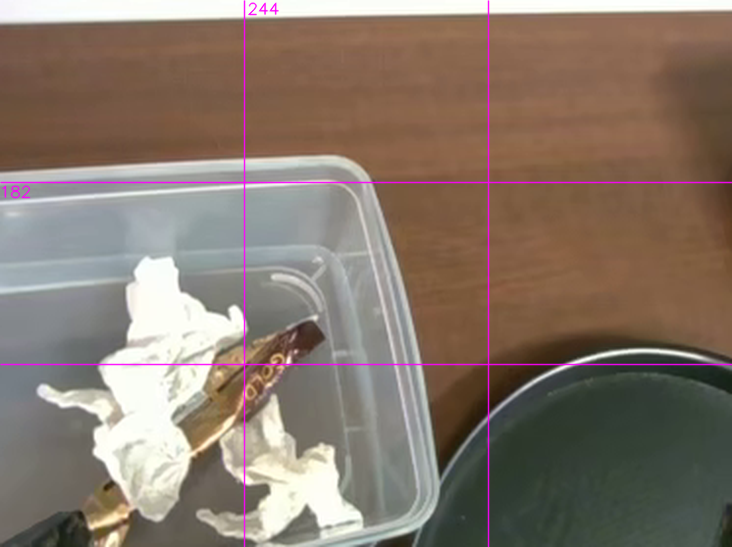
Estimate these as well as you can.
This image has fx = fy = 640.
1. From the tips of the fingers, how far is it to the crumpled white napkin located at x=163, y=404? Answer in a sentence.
The Euclidean distance from the gripper fingertips to the crumpled white napkin located at x=163, y=404 is 261 mm.
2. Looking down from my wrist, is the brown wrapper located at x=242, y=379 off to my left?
yes
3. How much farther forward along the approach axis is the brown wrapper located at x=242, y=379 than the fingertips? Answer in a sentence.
The axial distance from the jaws to the brown wrapper located at x=242, y=379 is 225 mm.
